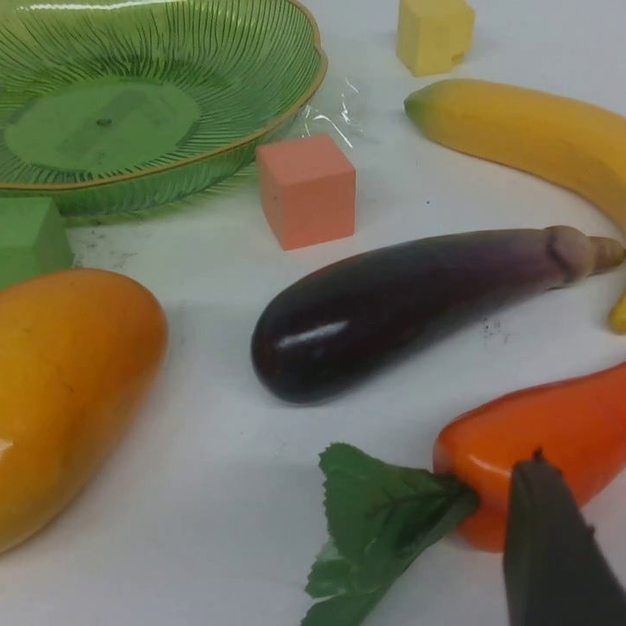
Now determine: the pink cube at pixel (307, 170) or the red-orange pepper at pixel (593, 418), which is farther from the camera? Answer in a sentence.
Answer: Of the pink cube at pixel (307, 170) and the red-orange pepper at pixel (593, 418), the more remote from the camera is the pink cube.
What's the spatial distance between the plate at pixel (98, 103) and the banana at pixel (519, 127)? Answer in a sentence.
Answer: The actual distance between the plate at pixel (98, 103) and the banana at pixel (519, 127) is close to 24 centimeters.
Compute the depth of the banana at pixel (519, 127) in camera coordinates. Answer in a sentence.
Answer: Looking through the camera, the banana at pixel (519, 127) is about 38 centimeters away.
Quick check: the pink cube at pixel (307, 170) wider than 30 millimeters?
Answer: yes
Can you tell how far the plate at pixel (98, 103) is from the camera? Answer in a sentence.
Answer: From where the picture was taken, the plate at pixel (98, 103) is about 46 centimeters away.
